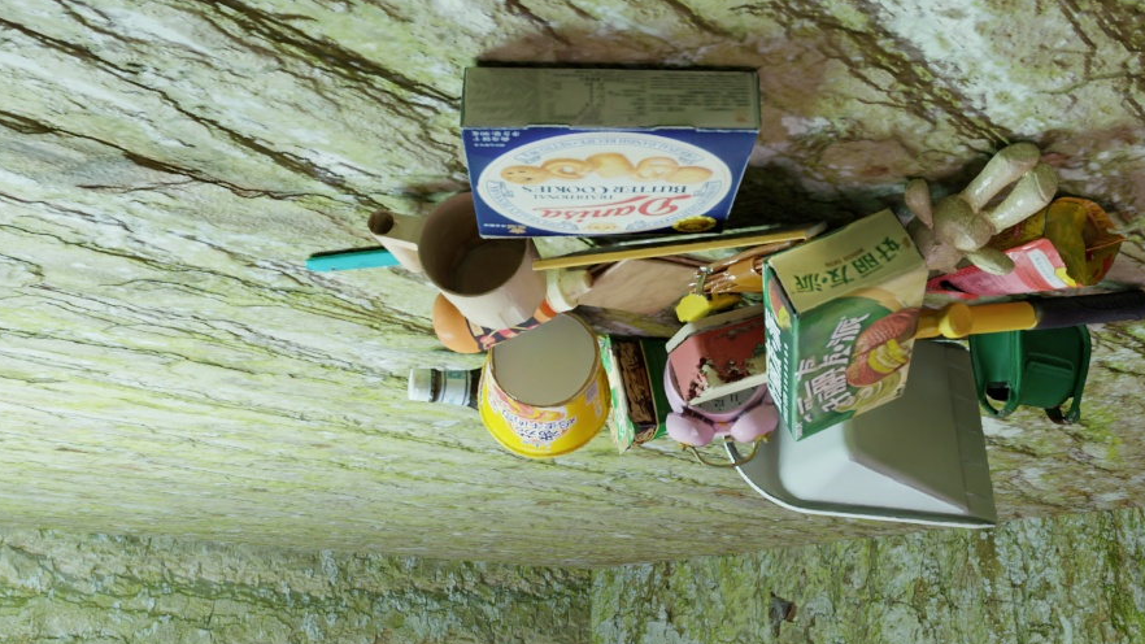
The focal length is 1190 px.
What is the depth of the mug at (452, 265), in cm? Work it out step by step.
Edges: (378, 209), (515, 325)
True size ≈ 14.0 cm
Size in the image = √((515 - 378)² + (325 - 209)²) = 180 px
Depth = focal length · true size / size in the image = 1190 · 14.0 / 180 = 92.6 cm
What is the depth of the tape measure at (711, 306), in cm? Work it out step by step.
Edges: (676, 315), (743, 294)
True size ≈ 6.6 cm
Size in the image = √((743 - 676)² + (315 - 294)²) = 70 px
Depth = focal length · true size / size in the image = 1190 · 6.6 / 70 = 112.2 cm
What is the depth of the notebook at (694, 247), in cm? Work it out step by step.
Edges: (534, 262), (824, 229)
True size ≈ 22.7 cm
Size in the image = √((824 - 534)² + (262 - 229)²) = 292 px
Depth = focal length · true size / size in the image = 1190 · 22.7 / 292 = 92.5 cm
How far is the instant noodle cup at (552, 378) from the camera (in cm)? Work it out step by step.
Edges: (553, 318), (553, 458)
True size ≈ 14.0 cm
Size in the image = 458 - 318 = 140 px
Depth = focal length · true size / size in the image = 1190 · 14.0 / 140 = 119.0 cm
